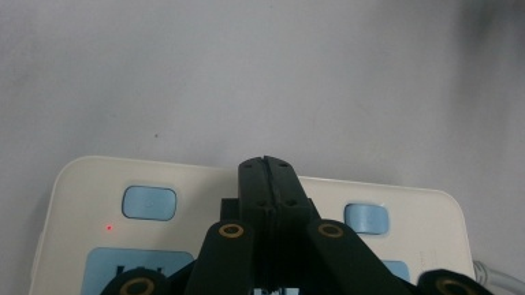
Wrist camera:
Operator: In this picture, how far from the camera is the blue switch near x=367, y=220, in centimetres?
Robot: about 11.8 centimetres
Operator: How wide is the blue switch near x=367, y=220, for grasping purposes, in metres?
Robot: about 0.011 metres
